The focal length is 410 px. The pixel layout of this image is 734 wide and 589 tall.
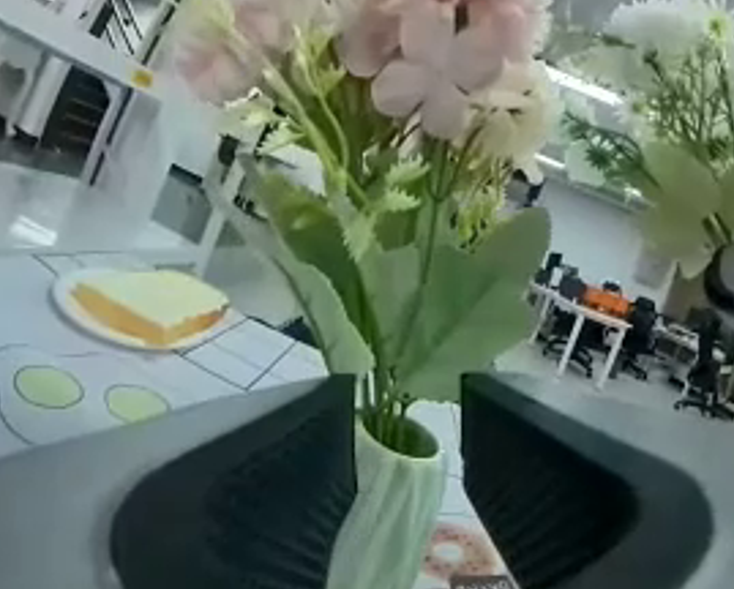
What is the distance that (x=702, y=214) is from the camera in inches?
6.54

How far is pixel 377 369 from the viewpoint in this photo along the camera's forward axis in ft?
0.469

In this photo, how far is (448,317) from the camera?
133 mm

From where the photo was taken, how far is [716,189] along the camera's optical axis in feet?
0.517

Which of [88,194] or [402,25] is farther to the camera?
[88,194]

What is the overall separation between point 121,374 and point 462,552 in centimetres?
28.3

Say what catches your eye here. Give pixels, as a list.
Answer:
- vase (383, 535)

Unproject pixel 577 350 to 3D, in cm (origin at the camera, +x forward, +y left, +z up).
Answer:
(440.0, -232.9, -72.1)

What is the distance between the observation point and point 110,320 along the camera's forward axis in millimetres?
357

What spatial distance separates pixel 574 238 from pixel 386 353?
4929 millimetres

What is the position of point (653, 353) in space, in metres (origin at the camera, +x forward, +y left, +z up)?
(4.711, -3.619, -0.943)

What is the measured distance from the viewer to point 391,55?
120mm

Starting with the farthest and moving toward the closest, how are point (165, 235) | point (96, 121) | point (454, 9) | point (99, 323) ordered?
point (96, 121)
point (165, 235)
point (99, 323)
point (454, 9)

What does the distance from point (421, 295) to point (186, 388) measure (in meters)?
0.279

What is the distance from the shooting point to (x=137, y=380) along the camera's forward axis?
0.322 meters

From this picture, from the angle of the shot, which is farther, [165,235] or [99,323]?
[165,235]

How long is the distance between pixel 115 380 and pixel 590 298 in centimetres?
442.2

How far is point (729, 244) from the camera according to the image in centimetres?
14.5
